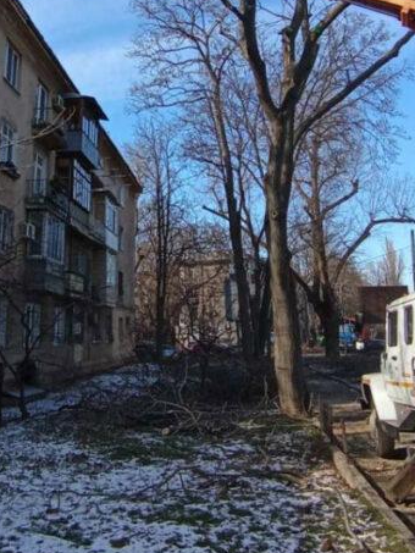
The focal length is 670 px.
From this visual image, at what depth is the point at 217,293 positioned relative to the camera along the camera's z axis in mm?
34539

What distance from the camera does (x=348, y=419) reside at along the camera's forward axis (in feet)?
54.6

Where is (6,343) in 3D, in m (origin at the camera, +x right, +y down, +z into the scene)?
(-5.77, 1.87, 19.22)

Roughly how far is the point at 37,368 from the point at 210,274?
28.0 meters

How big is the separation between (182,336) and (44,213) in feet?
22.1

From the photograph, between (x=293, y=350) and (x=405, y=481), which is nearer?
(x=405, y=481)

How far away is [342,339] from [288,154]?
52.1 m

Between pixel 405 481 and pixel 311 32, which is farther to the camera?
pixel 311 32

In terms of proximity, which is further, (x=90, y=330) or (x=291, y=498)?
(x=90, y=330)

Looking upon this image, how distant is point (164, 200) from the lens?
128 feet

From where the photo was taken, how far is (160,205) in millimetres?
38590

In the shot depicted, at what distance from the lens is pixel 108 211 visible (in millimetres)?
36441

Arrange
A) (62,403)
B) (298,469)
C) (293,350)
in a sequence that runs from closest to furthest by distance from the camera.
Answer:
(298,469) < (293,350) < (62,403)

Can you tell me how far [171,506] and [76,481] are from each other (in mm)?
1548

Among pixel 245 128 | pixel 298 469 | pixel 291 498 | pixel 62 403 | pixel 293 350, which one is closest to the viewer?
pixel 291 498

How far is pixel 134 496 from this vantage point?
765 cm

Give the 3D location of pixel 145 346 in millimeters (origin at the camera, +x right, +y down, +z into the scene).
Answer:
(-3704, 3925, 40123)

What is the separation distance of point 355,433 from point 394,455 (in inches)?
110

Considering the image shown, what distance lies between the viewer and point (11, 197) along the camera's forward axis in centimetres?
2074

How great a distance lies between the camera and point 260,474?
8.72m

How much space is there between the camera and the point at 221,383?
666 inches

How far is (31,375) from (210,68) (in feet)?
39.9

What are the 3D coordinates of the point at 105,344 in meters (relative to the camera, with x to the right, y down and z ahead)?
(-5.46, 3.49, 35.97)
